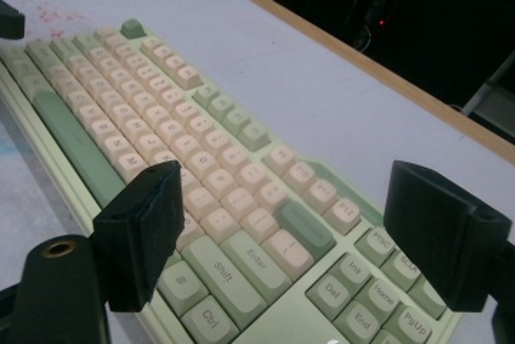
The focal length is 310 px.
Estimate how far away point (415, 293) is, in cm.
17.1
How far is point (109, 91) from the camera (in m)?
0.237
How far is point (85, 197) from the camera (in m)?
0.180
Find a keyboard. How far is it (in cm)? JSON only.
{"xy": [288, 270], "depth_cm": 16.8}
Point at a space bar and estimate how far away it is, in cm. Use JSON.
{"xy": [103, 182], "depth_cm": 18.2}
